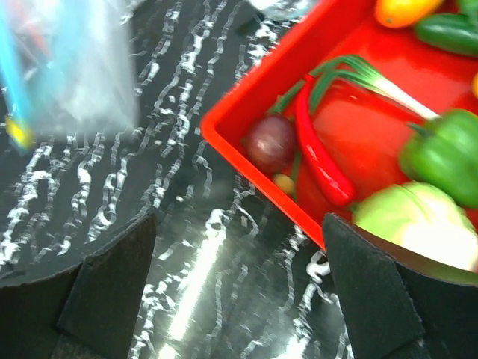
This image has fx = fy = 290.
Hand placement for shoving the green pepper @ (438, 156) toward the gripper: right or left side of it, from the camera's view? Answer in JSON.
Answer:
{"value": "right"}
With the camera held level facing south, which way from centre lies the red tray @ (362, 129), west or east? Answer in JSON.
Answer:
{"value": "west"}
Is the red tray @ (362, 129)'s pixel x-coordinate less than half the image width? Answer in JSON.
Answer:
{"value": "no"}
